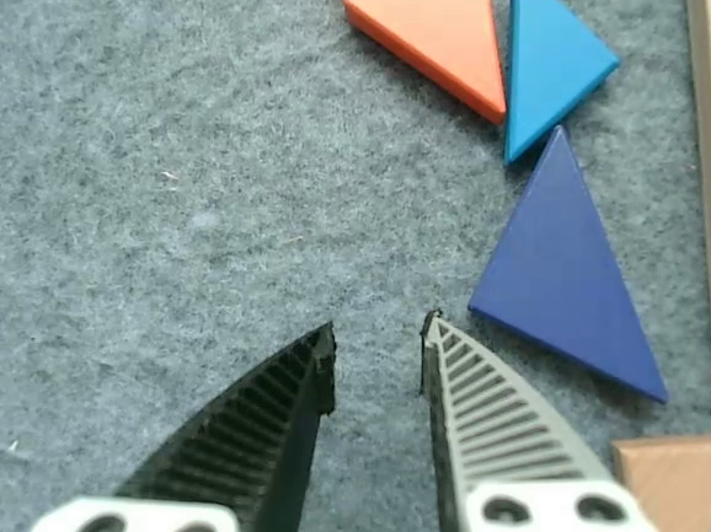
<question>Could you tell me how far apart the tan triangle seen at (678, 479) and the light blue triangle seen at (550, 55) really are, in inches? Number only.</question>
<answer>3.8</answer>
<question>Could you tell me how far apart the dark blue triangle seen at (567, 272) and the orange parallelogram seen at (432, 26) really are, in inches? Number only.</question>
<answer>2.6</answer>
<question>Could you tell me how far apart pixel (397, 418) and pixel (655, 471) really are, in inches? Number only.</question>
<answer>2.2</answer>
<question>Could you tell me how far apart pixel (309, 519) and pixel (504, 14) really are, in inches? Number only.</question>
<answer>5.3</answer>
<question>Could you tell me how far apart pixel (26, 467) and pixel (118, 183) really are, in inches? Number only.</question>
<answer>3.1</answer>
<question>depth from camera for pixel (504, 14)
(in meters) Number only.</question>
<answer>0.141</answer>
